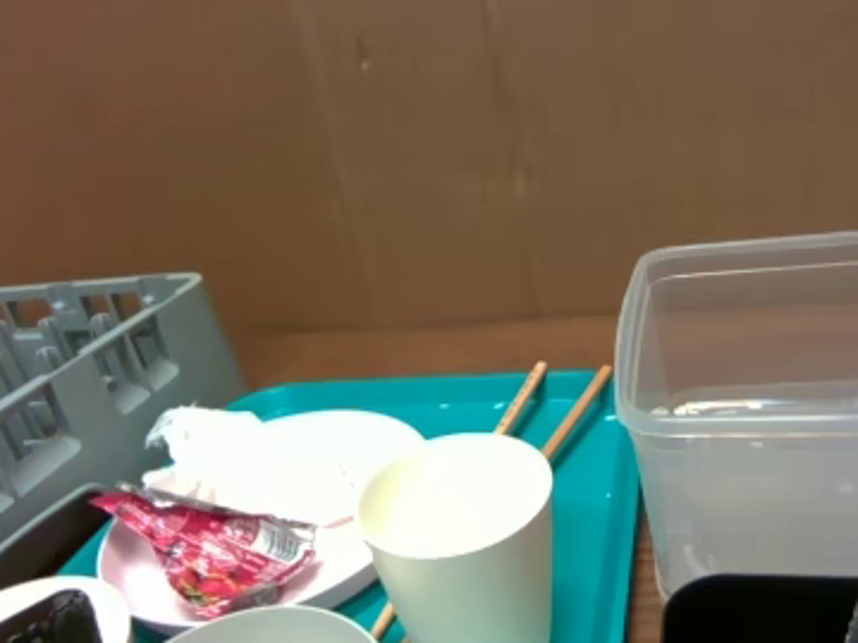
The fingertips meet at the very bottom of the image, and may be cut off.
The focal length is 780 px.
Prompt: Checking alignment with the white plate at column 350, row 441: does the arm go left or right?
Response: To center on the white plate at column 350, row 441, the arm must translate left.

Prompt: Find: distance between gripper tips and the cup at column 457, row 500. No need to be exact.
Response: The cup at column 457, row 500 is located 24 cm from the end effector's fingertips.

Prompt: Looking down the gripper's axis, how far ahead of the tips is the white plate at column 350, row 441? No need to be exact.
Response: Measured along the approach axis, the fingertips are short of the white plate at column 350, row 441 by 35 cm.

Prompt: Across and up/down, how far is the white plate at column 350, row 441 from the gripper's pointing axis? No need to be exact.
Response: In the end effector's frame, pointing the fingers straight at the white plate at column 350, row 441 calls for a shift of 8 cm to the left and 18 cm down.

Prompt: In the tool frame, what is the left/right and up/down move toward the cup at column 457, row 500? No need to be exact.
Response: The alignment correction needed for the cup at column 457, row 500 in gripper coordinates is 1 cm to the left and 13 cm down.

